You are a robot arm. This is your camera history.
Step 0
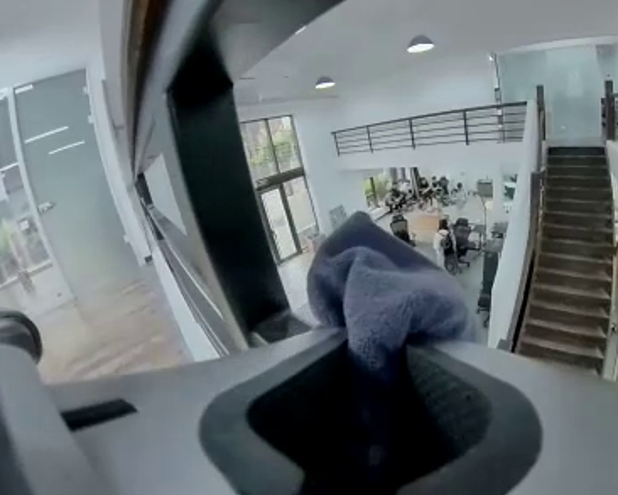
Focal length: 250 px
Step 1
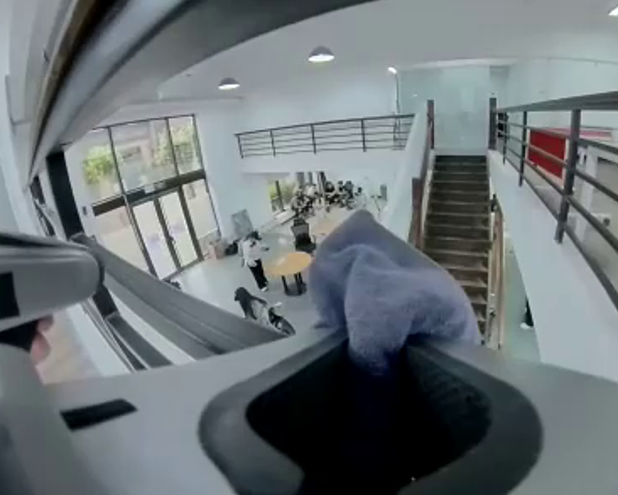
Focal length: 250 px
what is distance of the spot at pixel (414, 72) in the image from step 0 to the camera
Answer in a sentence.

The spot at pixel (414, 72) in the image from step 0 sits about 547 cm away.

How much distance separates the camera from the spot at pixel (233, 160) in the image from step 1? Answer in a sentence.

It's roughly 889 cm from the lens.

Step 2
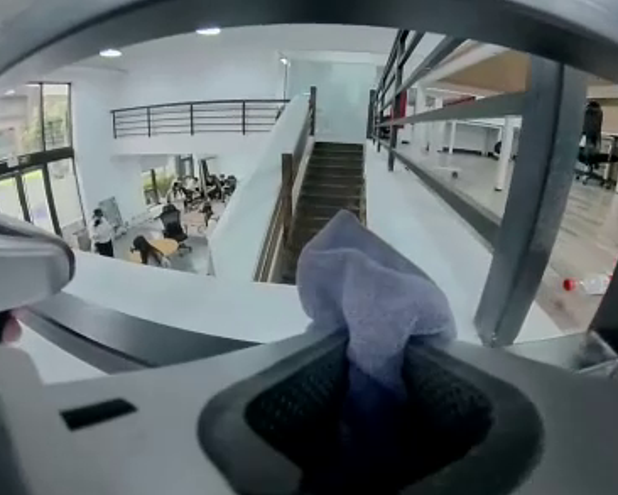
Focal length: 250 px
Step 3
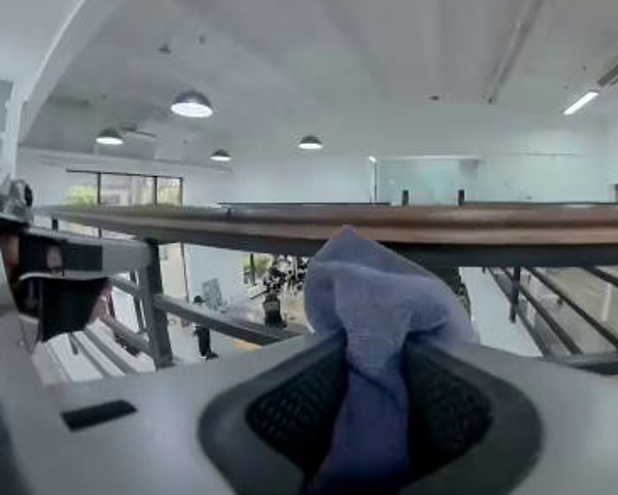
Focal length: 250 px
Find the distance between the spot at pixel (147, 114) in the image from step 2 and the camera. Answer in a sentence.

The spot at pixel (147, 114) in the image from step 2 sits about 659 cm away.

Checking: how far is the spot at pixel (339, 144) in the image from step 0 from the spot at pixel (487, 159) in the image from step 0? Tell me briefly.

About 511 cm.

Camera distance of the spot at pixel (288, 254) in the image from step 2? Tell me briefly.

446 cm or so.

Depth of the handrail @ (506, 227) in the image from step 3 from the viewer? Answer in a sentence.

It's about 26 cm away.

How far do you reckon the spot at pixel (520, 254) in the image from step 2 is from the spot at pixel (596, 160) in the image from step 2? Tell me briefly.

roughly 413 cm

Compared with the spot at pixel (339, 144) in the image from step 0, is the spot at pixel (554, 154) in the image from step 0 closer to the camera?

yes

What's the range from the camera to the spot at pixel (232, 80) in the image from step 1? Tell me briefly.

610 cm from the camera.

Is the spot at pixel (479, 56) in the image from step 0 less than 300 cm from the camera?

no

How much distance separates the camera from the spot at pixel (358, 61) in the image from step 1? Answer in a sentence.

The depth is 533 cm.

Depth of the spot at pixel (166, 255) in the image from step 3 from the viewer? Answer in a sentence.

The spot at pixel (166, 255) in the image from step 3 sits about 814 cm away.

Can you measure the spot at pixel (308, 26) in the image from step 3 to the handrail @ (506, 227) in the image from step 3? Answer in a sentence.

It comes to 434 cm.

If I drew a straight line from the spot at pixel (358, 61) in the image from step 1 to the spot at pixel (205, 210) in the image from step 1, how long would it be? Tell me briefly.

Somewhere around 667 cm.

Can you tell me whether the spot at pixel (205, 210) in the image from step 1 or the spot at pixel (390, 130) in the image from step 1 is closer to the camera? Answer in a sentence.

The spot at pixel (390, 130) in the image from step 1 sits closer.

